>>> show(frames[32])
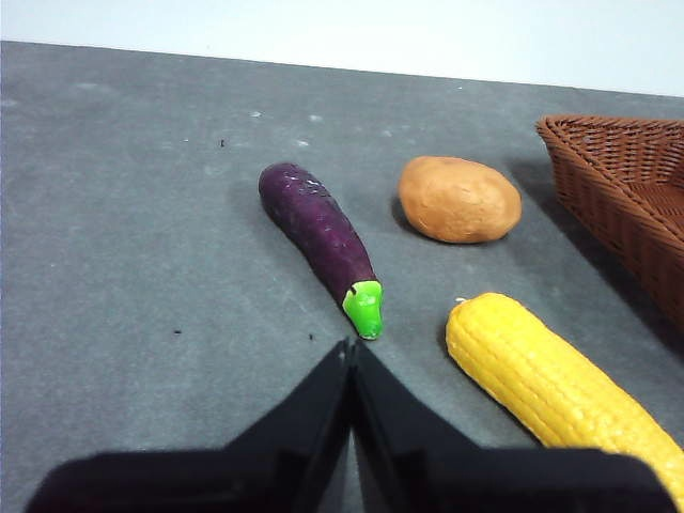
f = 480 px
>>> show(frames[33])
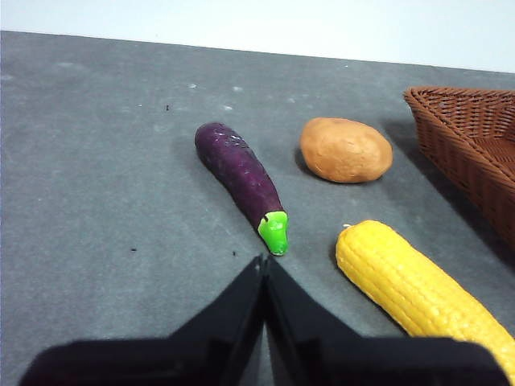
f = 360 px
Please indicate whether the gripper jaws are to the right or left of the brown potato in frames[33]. left
